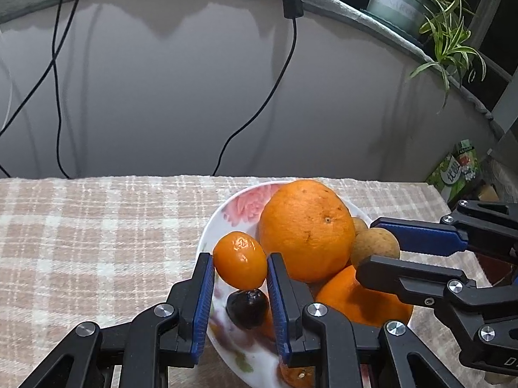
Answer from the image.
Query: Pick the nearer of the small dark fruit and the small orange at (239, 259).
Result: The small orange
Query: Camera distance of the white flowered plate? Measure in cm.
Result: 12.8 cm
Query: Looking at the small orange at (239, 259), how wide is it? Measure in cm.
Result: 2.8 cm
